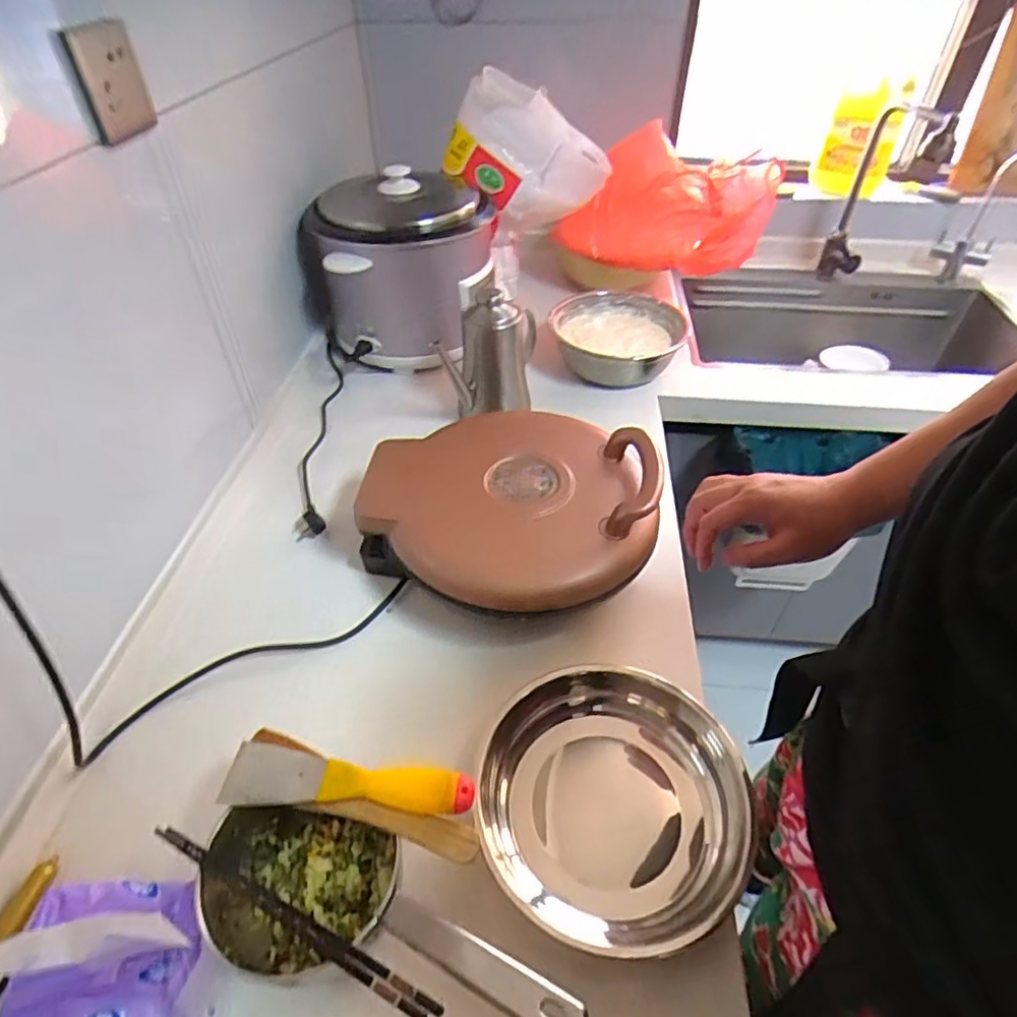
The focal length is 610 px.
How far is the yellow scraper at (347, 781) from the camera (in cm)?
47.0
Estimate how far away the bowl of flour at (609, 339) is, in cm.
106.3
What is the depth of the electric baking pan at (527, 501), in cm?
72.6
